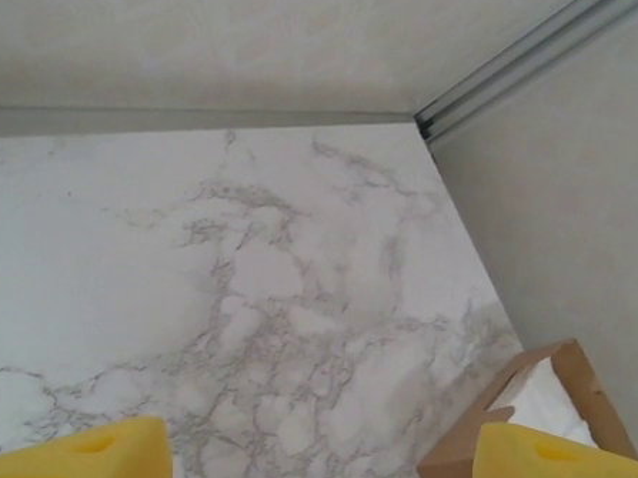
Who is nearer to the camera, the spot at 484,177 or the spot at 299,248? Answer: The spot at 299,248.
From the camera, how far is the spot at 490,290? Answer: 54.3 cm.
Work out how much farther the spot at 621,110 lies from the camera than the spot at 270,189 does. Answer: 13.4 cm.
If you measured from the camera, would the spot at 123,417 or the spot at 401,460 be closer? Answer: The spot at 123,417.
